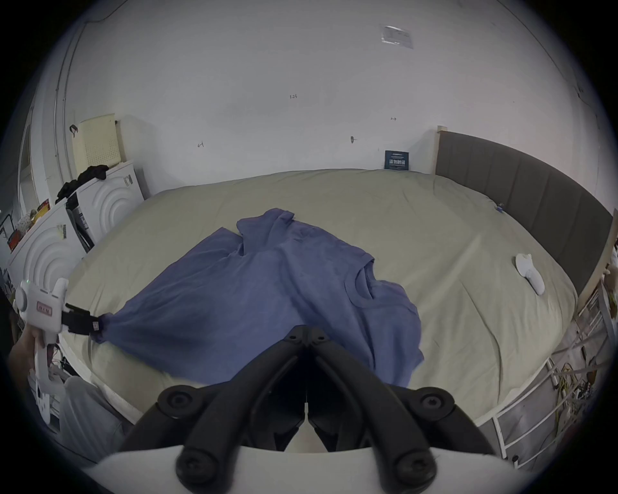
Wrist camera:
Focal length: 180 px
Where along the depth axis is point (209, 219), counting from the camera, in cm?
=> In this image, the depth of point (209, 219) is roughly 54 cm.
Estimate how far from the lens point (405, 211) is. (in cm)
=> Measured from the camera, point (405, 211) is 51 cm away.
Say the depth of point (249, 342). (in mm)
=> The distance between the lens and point (249, 342) is 222 mm.
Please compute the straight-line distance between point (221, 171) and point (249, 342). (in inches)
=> Point (221, 171) and point (249, 342) sit about 46 in from each other.
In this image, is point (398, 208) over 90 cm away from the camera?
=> no
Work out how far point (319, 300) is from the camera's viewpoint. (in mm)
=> From the viewpoint of this photo, point (319, 300) is 254 mm away.
